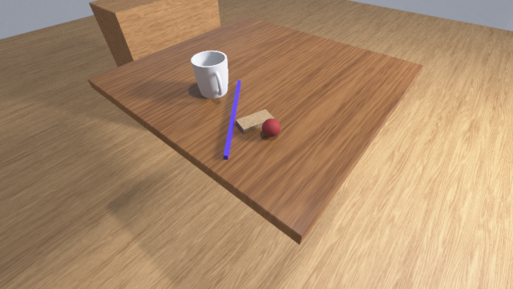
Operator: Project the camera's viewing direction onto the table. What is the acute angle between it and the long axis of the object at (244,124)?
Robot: Approx. 60 degrees.
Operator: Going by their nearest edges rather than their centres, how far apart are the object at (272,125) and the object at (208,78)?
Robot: Approx. 5.6 inches.
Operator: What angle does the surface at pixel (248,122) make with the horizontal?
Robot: Approx. 1 degree.
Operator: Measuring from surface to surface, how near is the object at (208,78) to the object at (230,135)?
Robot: Approx. 0.9 inches.
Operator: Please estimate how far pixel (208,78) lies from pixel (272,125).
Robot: Approx. 8.2 inches.
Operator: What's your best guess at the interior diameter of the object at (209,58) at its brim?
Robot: Approx. 3.1 inches.
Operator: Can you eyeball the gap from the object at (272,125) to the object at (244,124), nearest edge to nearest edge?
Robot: Approx. 0.5 inches.
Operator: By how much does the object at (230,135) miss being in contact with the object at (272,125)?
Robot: Approx. 2.6 inches.
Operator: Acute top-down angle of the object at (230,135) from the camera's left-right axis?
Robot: Approx. 87 degrees.
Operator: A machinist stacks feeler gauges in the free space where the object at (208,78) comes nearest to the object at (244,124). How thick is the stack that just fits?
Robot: Approx. 3.5 inches.
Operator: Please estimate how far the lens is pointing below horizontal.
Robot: Approx. 45 degrees.
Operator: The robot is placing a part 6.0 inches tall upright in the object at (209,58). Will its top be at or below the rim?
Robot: Nope.
